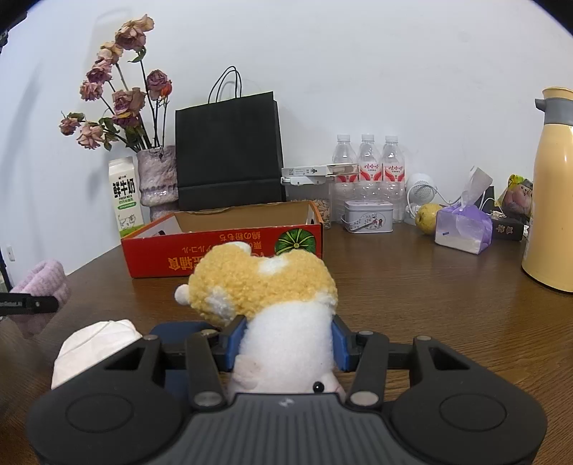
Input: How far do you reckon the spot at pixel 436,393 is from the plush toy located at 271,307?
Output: 9.3cm
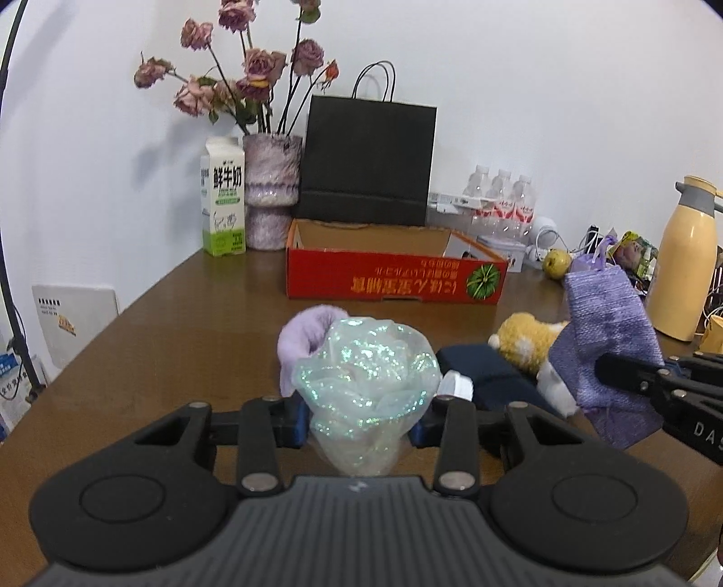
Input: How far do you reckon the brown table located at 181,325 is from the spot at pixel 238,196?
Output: 33.7cm
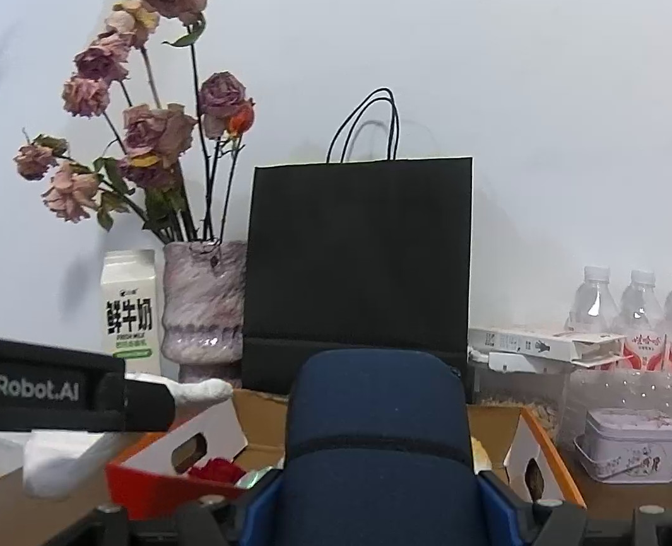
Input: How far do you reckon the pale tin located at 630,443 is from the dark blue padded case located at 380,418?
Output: 39.6cm
